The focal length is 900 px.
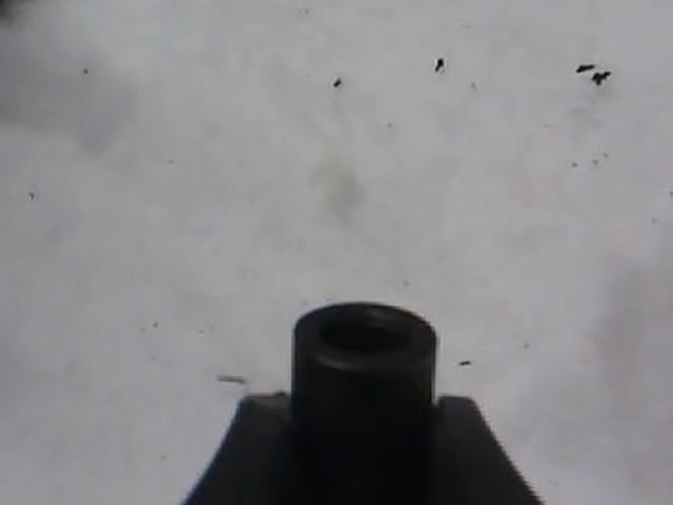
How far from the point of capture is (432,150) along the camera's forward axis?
0.25 m

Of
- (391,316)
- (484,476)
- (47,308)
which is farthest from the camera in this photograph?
(47,308)

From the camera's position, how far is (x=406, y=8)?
25.6cm

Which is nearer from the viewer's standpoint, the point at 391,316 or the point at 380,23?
the point at 391,316

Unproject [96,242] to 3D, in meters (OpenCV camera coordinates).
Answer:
(-0.069, -0.003, 0.261)

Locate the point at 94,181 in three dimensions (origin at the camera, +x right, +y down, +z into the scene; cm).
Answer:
(-7.1, -2.1, 26.5)

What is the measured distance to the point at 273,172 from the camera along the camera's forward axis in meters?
0.25

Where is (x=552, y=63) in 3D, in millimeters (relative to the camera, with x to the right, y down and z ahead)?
(59, -51, 244)

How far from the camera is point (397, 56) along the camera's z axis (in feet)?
0.83

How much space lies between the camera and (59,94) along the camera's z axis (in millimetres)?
274

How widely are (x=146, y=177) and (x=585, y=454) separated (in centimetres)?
14.2

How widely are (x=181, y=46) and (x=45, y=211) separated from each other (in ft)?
0.21

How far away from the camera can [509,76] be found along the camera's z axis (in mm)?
245

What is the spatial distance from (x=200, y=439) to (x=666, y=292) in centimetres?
12.7

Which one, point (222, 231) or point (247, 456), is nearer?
point (247, 456)

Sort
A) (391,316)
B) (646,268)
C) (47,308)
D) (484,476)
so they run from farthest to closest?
(47,308) > (646,268) > (391,316) > (484,476)

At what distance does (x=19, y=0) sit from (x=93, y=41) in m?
0.03

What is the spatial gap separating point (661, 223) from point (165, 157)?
0.453ft

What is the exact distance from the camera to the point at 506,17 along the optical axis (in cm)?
24.9

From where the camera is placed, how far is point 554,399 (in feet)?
0.74

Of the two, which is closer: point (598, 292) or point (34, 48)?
point (598, 292)

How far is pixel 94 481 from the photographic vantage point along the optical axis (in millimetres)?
247

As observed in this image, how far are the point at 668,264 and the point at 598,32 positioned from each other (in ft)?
0.22
